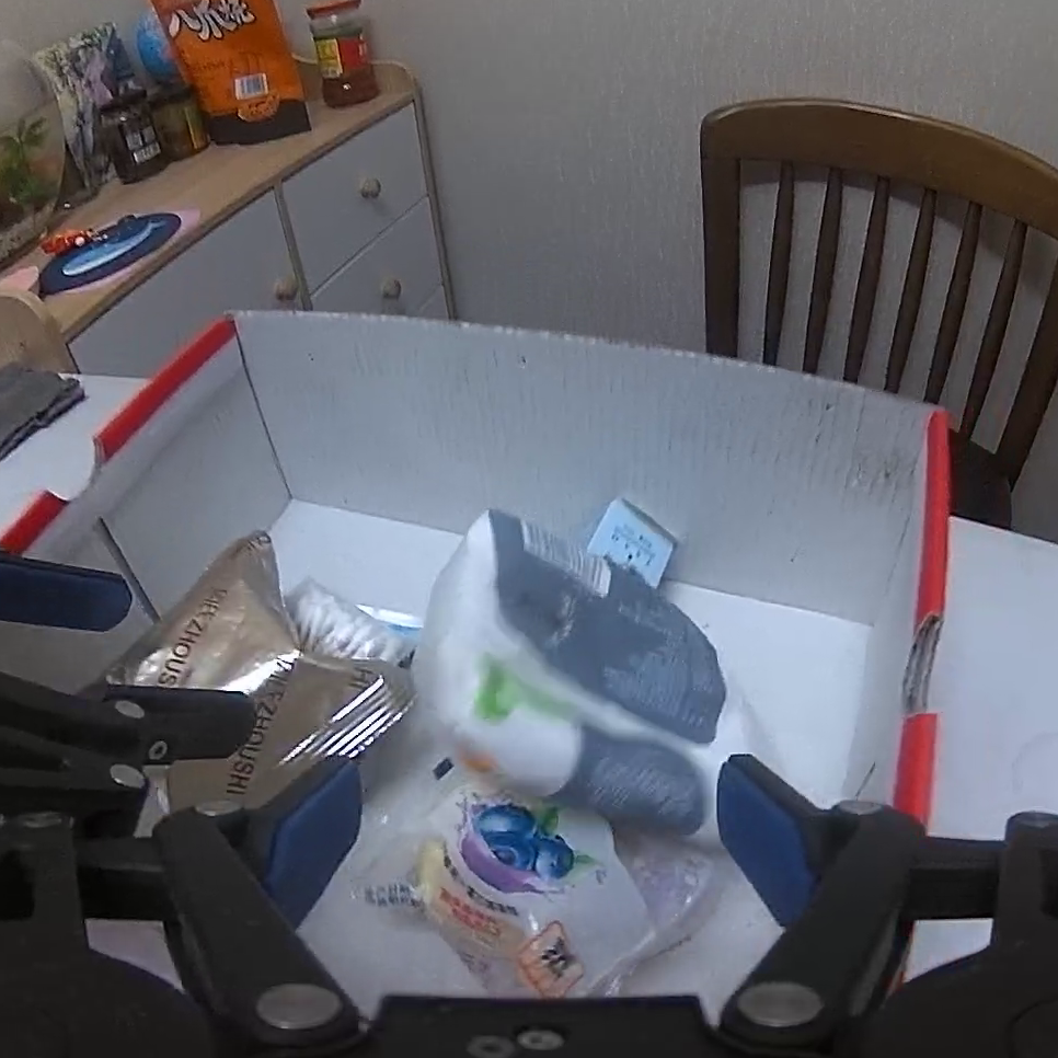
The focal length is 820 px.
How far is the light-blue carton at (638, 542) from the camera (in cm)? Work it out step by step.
True span ≈ 3.2 cm
Endpoints: (598, 521), (672, 560)
Span in the image = √((672 − 598)² + (560 − 521)²) = 84 px
Depth = focal length × true span ÷ span in the image = 820 × 3.2 ÷ 84 = 31.2 cm
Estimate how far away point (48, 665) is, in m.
0.25
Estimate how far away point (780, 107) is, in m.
0.74
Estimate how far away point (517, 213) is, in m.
0.98
